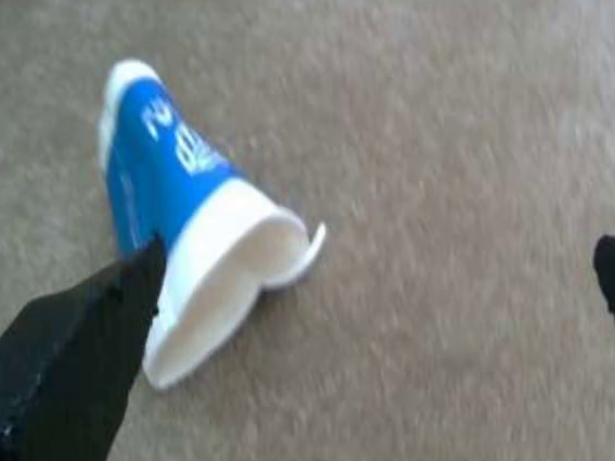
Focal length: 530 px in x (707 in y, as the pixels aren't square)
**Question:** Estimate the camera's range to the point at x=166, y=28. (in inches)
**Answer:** It's roughly 16.1 inches from the lens.

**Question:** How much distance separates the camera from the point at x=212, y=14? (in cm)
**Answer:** It's roughly 40.7 centimeters from the lens.

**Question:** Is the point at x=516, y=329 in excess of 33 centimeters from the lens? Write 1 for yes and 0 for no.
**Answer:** 0

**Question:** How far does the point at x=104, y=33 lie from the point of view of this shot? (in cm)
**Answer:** About 41.7 centimeters from the camera.

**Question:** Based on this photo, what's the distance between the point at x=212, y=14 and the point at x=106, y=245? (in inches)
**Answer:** 6.4 inches or so.

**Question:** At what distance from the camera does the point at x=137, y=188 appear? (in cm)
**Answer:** About 27.2 centimeters from the camera.

